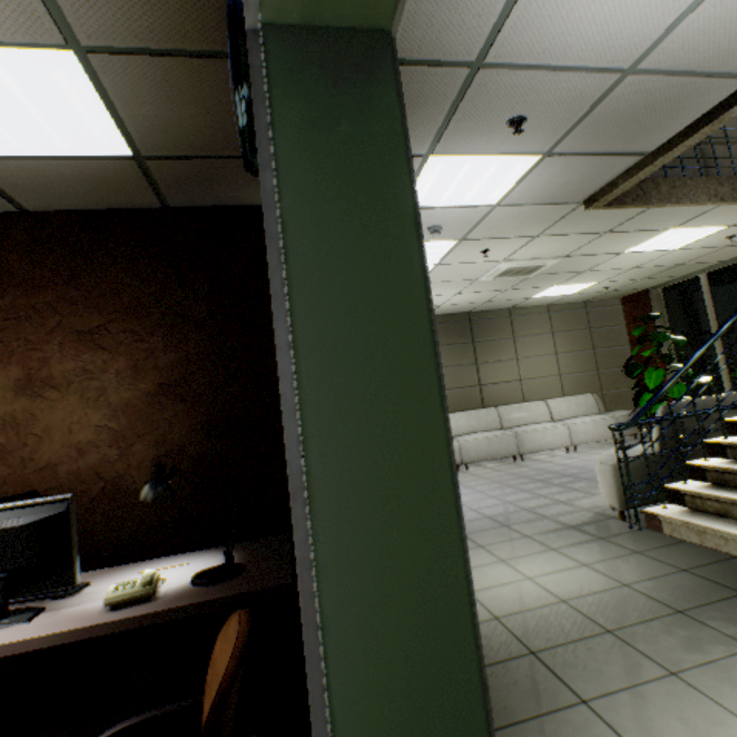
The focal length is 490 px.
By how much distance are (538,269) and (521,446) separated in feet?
13.3

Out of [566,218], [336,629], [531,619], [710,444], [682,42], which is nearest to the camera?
[336,629]

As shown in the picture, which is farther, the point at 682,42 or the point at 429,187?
the point at 429,187

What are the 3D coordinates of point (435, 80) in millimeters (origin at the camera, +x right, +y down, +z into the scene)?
(394, -1677, 2718)

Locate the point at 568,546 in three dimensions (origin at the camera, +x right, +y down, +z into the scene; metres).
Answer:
(1.83, 1.60, 4.51)

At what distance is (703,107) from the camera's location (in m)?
3.26

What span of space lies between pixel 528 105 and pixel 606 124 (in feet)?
2.54

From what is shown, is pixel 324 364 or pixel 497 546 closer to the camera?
pixel 324 364

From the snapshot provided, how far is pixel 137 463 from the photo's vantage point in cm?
386

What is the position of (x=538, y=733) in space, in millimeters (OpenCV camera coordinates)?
(748, 1569, 2231)

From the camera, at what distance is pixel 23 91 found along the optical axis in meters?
2.54

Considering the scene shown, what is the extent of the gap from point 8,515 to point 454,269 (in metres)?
6.02

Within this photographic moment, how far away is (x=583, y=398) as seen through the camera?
11.1 m

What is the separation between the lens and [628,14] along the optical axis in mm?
2307

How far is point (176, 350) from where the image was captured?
397 cm

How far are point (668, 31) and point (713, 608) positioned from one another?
11.1 feet

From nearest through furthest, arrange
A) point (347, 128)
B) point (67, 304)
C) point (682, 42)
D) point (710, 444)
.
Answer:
point (347, 128) → point (682, 42) → point (67, 304) → point (710, 444)

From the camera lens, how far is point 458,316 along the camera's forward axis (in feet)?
35.9

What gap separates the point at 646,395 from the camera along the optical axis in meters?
9.63

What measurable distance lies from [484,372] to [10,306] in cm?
884

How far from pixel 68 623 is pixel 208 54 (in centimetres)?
251

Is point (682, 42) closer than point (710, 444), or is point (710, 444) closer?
point (682, 42)

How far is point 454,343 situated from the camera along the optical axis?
1085 centimetres
